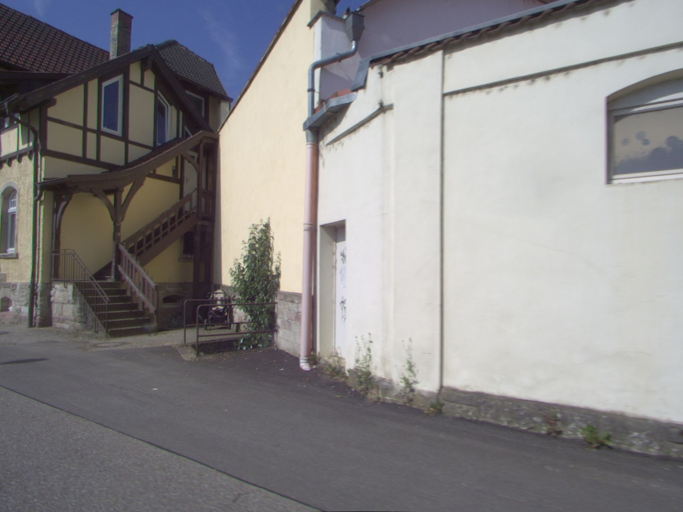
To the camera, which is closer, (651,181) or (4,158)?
(651,181)

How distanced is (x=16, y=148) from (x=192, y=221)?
5.15m

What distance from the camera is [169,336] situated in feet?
33.3

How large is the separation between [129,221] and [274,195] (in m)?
7.08

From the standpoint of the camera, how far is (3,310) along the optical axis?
42.5 feet

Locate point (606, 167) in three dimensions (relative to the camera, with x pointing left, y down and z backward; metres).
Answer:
(-2.42, -0.78, -3.73)

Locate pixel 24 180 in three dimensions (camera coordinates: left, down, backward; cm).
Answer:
(908, -208, -1250)

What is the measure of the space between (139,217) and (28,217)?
2818mm

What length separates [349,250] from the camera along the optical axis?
575 centimetres

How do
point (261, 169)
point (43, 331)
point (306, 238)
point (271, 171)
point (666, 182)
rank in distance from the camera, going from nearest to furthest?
point (666, 182)
point (306, 238)
point (271, 171)
point (261, 169)
point (43, 331)

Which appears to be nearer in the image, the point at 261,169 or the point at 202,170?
the point at 261,169

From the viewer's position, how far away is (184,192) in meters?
15.1

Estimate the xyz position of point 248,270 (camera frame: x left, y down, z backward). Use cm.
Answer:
(219, 33, -996)

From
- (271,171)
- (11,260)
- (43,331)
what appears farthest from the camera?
(11,260)

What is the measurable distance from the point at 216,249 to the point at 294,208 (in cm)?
777

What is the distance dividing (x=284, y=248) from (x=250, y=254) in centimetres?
141

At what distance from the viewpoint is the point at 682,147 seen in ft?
11.6

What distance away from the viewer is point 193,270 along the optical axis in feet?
50.6

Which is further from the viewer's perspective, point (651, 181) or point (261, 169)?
point (261, 169)

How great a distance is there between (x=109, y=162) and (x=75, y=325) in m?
4.90

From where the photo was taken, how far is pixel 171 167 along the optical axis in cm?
1474

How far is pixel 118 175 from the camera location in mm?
11875

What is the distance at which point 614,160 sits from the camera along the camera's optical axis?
382 cm
